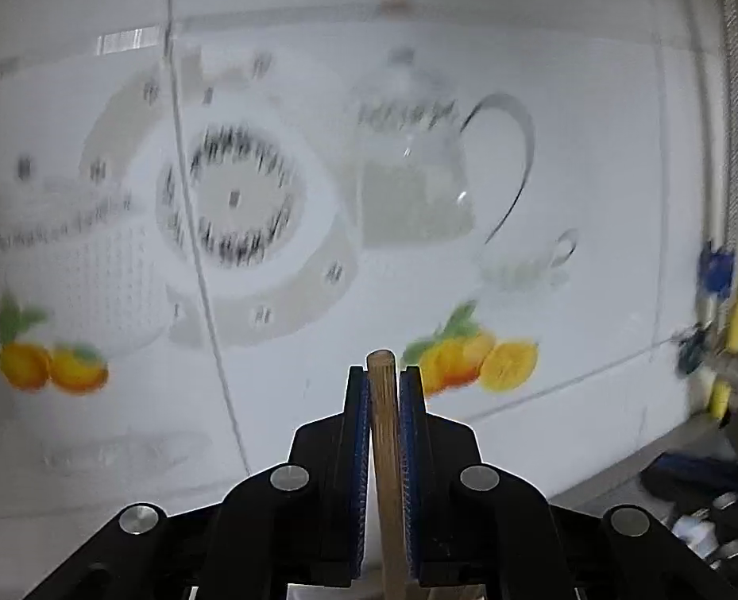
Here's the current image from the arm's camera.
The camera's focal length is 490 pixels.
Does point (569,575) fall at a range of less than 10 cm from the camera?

yes

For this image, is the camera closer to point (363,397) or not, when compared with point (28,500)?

yes

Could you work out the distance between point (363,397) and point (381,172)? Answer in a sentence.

The distance from point (363,397) to point (381,172) is 16.3 cm.

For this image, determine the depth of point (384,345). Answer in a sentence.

Point (384,345) is at a depth of 27.8 cm.

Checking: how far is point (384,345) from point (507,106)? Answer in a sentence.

A string stretched from point (384,345) to point (507,106) would measure 15.6 cm.

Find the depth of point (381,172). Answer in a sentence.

Relative to the camera, point (381,172) sits at a depth of 24.8 cm.

